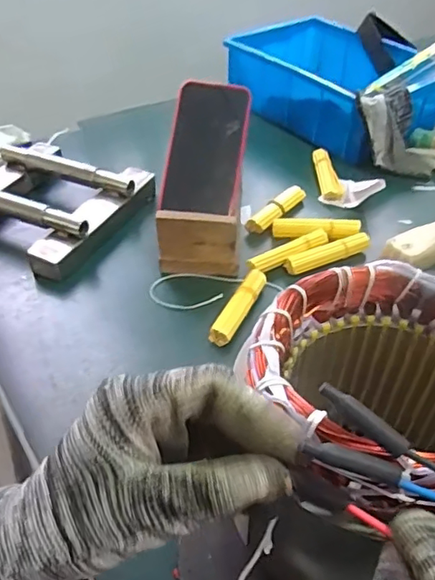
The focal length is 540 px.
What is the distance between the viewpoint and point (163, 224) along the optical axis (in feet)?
1.745

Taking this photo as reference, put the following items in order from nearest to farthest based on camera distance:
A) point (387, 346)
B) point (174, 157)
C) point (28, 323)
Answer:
point (387, 346), point (28, 323), point (174, 157)

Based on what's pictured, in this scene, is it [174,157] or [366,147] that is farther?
[366,147]

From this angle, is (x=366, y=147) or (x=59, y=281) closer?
(x=59, y=281)

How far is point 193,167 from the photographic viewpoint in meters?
0.608

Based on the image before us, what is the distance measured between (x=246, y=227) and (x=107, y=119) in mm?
332

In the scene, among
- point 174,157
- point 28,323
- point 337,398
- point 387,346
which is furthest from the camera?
point 174,157

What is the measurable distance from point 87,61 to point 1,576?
1.232 m

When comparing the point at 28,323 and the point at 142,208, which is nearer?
the point at 28,323

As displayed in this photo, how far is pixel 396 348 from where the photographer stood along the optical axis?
1.038 feet

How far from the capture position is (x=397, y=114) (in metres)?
0.707

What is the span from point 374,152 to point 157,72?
79.1 cm

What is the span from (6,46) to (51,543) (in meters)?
1.170

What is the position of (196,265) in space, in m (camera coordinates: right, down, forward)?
(-0.021, -0.022, 0.564)

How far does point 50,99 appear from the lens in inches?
48.55

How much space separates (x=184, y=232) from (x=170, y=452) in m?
0.356

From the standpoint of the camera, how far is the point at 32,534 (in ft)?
0.621

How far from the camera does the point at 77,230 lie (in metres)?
0.569

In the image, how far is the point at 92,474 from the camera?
192 mm

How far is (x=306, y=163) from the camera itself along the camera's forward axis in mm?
757

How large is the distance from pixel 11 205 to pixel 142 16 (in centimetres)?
85.9

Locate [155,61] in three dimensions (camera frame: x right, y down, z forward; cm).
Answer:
(-14.2, -51.4, 134.0)

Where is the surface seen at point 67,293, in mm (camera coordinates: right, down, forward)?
(-154, 6, 556)
